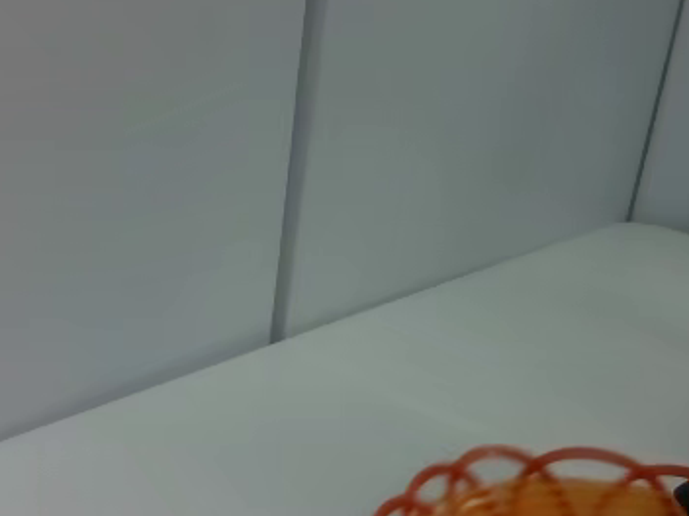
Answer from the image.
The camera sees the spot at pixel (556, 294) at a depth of 73.0 cm.
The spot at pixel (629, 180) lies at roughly 89.3 cm from the camera.
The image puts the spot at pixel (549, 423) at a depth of 55.2 cm.
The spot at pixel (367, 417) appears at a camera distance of 53.0 cm.
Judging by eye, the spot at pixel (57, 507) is 42.3 cm from the camera.
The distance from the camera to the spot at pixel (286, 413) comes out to 52.3 cm.
